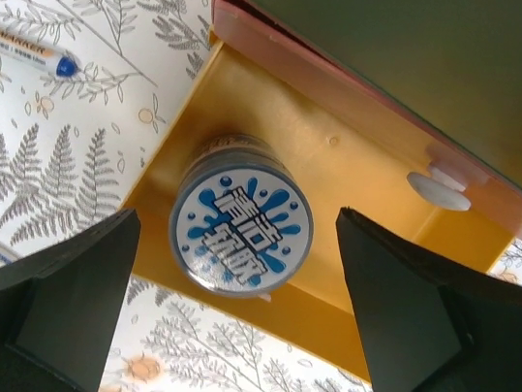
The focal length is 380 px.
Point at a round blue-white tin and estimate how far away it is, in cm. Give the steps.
Location: (241, 221)
Edges: (179, 264), (290, 179)
Apparent size = √((290 − 179)² + (264 − 179)²) = 140 px
Actual size ≈ 6.2 cm
Depth = focal length × actual size ÷ apparent size = 380 × 6.2 ÷ 140 = 16.8 cm
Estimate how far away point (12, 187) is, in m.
0.225
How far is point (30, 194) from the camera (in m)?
0.227
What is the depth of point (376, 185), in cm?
24.6
